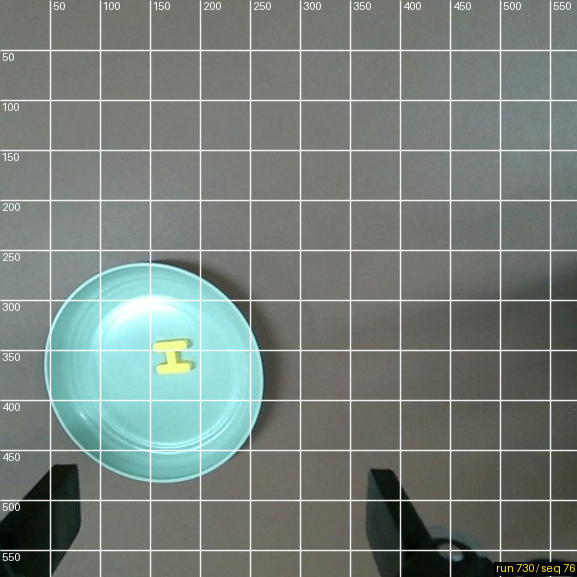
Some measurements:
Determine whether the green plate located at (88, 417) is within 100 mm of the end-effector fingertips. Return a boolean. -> False
